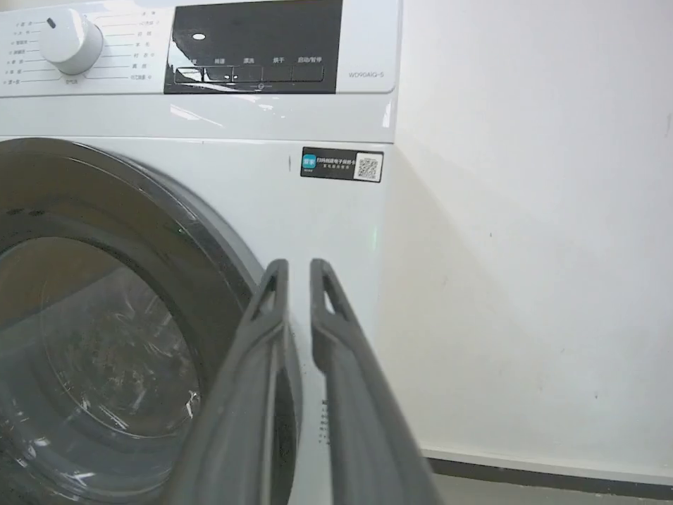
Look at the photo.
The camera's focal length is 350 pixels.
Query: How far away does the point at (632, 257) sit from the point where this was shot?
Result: 30.8 inches
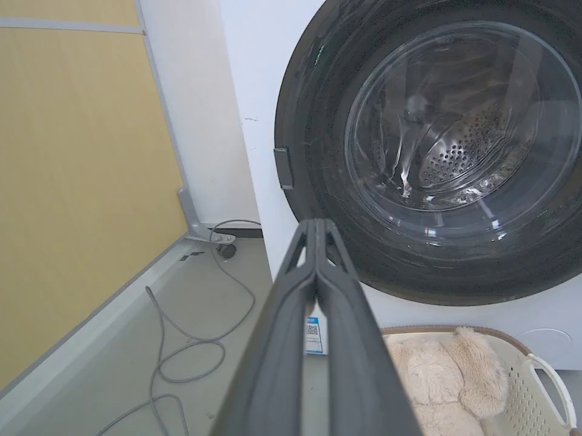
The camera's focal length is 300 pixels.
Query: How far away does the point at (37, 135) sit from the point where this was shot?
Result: 27.1 inches
